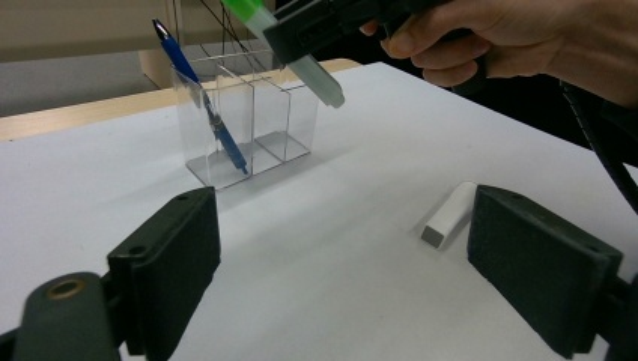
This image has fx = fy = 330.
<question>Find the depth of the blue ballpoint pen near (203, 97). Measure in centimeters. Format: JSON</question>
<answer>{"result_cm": 24.5}</answer>
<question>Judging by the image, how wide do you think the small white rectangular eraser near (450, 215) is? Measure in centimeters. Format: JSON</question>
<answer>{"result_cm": 2.0}</answer>
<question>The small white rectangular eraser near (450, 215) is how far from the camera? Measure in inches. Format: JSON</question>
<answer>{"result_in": 11.3}</answer>
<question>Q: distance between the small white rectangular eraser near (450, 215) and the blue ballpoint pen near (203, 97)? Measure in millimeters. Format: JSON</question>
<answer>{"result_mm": 228}</answer>
